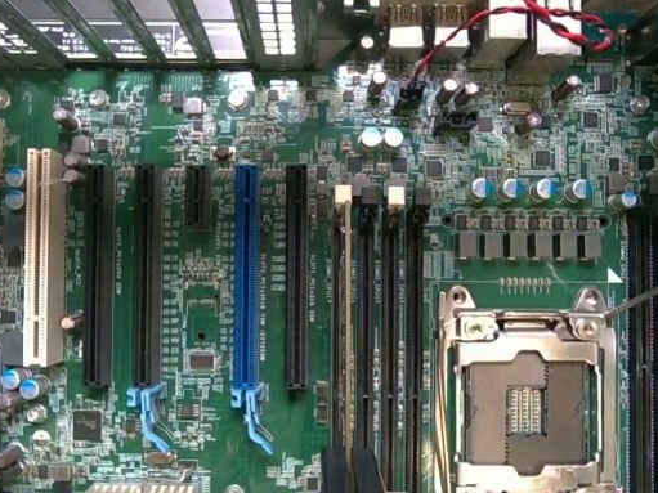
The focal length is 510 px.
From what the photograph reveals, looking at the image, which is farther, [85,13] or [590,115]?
[590,115]

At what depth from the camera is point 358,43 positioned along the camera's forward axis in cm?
21.2

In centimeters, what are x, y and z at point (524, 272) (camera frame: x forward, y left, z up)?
(21.6, -8.2, -1.1)

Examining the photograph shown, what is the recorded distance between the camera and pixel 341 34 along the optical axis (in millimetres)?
218

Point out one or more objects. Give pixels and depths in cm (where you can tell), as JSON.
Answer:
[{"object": "ram", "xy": [347, 319]}, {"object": "CPU socket", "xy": [527, 402], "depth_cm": 21.0}]

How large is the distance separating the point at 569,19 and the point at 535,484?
18.2cm

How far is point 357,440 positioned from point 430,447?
0.031 metres

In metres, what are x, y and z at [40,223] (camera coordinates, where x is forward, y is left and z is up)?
(0.196, 0.114, 0.009)

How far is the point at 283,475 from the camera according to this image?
0.674 feet

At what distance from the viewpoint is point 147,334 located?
0.204m

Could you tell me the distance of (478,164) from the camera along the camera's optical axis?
8.62 inches

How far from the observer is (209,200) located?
0.211 metres

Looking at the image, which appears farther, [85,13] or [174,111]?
[174,111]

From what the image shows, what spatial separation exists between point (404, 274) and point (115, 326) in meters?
0.123

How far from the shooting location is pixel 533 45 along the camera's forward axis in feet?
0.638

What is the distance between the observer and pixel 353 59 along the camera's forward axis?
0.722 feet

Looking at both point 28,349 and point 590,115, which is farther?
point 590,115

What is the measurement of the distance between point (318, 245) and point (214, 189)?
50 mm
